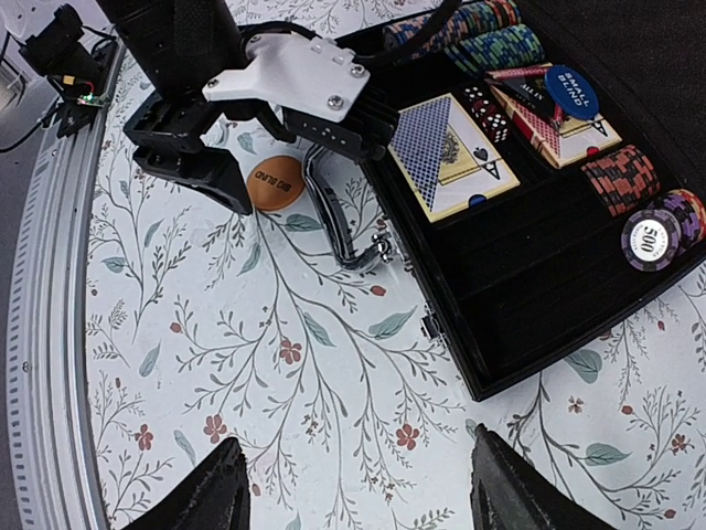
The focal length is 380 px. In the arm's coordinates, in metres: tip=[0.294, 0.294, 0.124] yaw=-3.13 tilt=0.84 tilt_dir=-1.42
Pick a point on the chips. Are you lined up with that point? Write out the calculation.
Chips: pixel (623, 177)
Spot straight below the gripper: (391, 431)
Gap right in the image ~ 0.158 m
Gap up in the image ~ 0.130 m
Image right, in the arm's axes = (cos(yaw), sin(yaw)) = (cos(-3.13), sin(-3.13)) = (-1.000, -0.012)
Image up, in the arm's axes = (-sin(yaw), cos(yaw)) = (0.012, -1.000)
Move = gap right * image right + gap up * image up = 0.158 * (-1.000, -0.012) + 0.130 * (0.012, -1.000) = (-0.156, -0.132) m
Target = tip + move = (0.294, 0.294) + (-0.156, -0.132) = (0.138, 0.162) m
Length of the move = sqrt((-0.156)**2 + (-0.132)**2) = 0.204 m
Lined up (within 0.02 m)? 0.204 >= 0.02, so no
